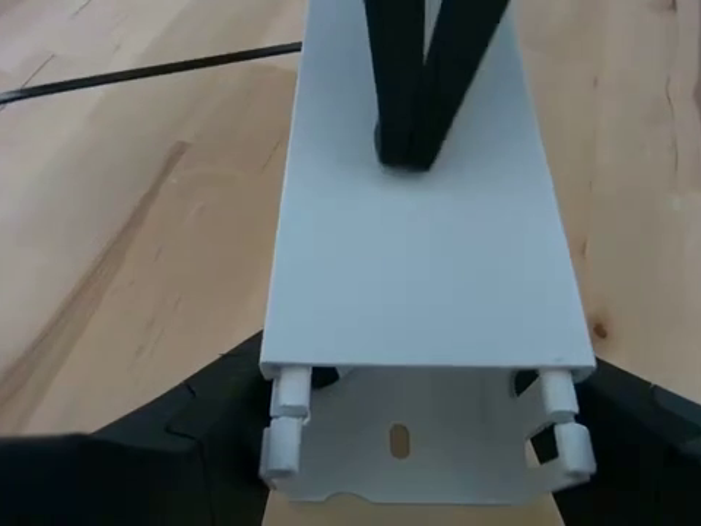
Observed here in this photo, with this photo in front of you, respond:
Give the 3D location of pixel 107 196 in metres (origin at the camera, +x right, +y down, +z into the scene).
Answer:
(-0.076, -0.021, 0.149)

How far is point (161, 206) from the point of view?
14.6 cm

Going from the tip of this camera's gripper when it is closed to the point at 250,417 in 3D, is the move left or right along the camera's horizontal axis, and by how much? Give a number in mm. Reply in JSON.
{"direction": "left", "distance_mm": 29}

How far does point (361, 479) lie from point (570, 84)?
15.2cm

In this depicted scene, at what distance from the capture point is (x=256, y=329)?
124 mm

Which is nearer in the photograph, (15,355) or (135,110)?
(15,355)

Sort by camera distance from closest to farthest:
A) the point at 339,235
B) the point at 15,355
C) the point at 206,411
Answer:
the point at 206,411 < the point at 339,235 < the point at 15,355

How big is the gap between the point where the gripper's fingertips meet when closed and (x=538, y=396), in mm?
36

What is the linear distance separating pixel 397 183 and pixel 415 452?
0.216 ft

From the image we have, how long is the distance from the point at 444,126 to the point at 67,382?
110mm

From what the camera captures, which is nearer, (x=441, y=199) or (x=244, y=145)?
(x=441, y=199)

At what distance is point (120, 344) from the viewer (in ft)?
0.410

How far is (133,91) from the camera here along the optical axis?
0.567 ft

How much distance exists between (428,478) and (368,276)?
0.057 m

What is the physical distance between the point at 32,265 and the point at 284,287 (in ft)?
0.308

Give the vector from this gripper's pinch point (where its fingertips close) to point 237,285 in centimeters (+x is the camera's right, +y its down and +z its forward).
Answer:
(-4.4, -1.4, 2.2)

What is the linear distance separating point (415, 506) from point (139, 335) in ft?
0.271

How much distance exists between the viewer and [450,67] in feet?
0.312

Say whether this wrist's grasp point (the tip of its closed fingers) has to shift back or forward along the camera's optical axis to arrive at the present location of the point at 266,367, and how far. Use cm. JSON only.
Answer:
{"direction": "back", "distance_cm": 3.1}

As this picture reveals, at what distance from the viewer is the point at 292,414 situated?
2.91 inches

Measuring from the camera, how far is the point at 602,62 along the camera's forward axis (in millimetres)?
176

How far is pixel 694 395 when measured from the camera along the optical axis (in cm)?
11.2

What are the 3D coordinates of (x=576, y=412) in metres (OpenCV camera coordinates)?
(0.035, 0.023, 0.071)

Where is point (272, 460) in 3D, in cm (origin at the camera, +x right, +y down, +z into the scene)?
(-1.1, 2.9, 6.8)

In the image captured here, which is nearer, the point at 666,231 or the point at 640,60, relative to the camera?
the point at 666,231

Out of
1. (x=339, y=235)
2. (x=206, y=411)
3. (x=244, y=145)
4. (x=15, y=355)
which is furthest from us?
(x=244, y=145)

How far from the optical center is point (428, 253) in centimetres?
9.0
